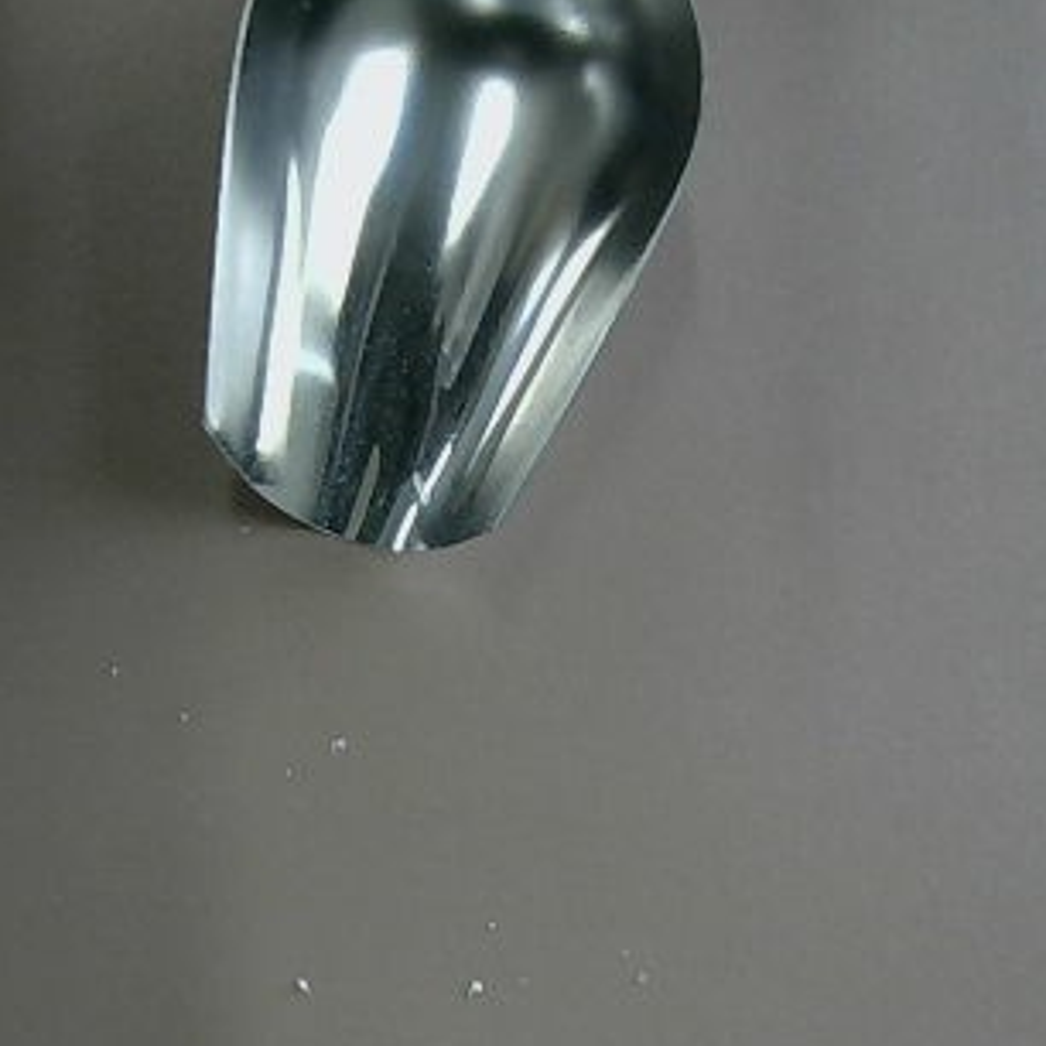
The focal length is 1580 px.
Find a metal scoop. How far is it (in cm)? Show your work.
Location: (470, 49)
Edges: (227, 151), (663, 216)
Size in pixels = √((663 - 227)² + (216 - 151)²) = 441 px
Physical size ≈ 9.1 cm
Distance from the camera = focal length × physical size / size in pixels = 1580 × 9.1 / 441 = 32.6 cm
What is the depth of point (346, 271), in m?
0.339
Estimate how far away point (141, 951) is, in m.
0.357
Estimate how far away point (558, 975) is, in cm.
36.3
